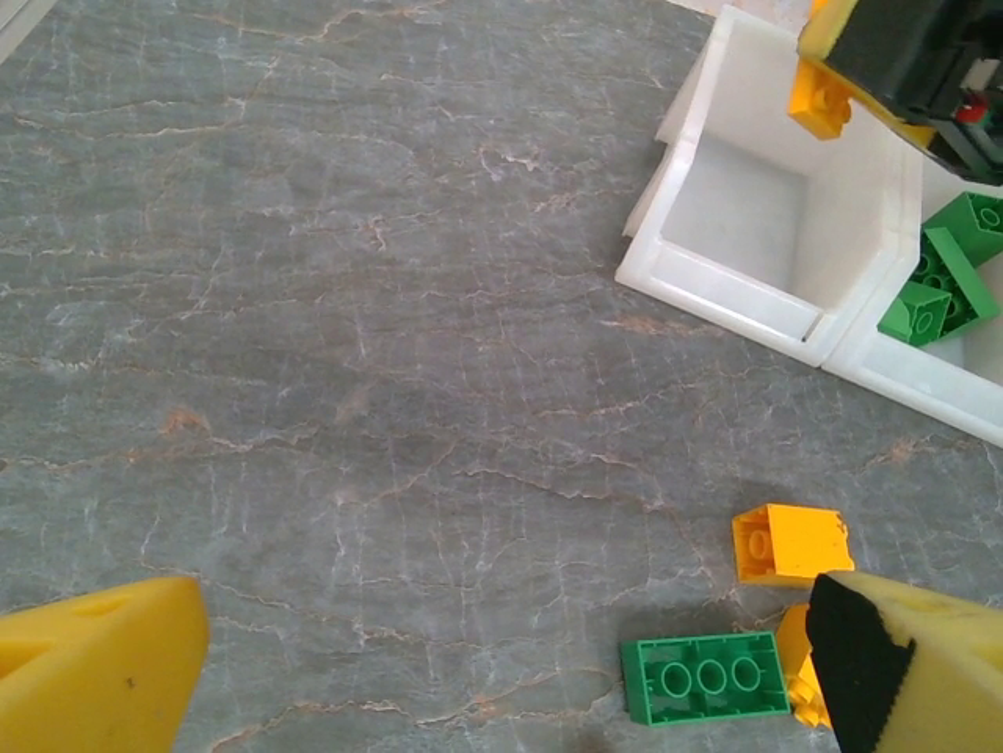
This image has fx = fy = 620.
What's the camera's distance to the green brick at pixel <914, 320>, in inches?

14.2 inches

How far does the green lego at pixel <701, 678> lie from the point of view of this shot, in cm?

26.2 centimetres

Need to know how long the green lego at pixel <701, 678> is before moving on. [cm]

6.7 centimetres

